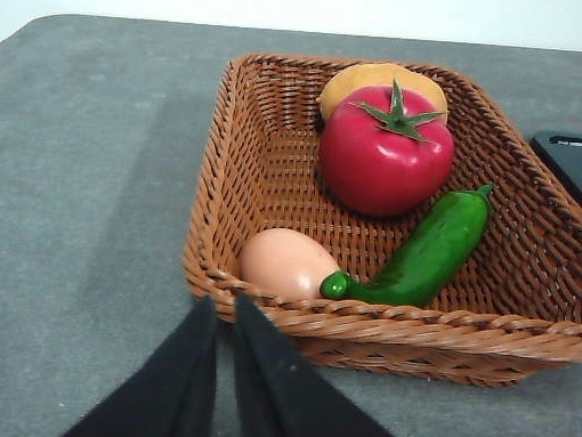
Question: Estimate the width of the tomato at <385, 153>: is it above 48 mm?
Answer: yes

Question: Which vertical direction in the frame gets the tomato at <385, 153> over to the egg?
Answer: down

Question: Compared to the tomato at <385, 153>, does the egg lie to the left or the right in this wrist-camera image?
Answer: left

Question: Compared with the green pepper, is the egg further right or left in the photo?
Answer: left

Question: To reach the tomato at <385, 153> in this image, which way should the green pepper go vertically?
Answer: up

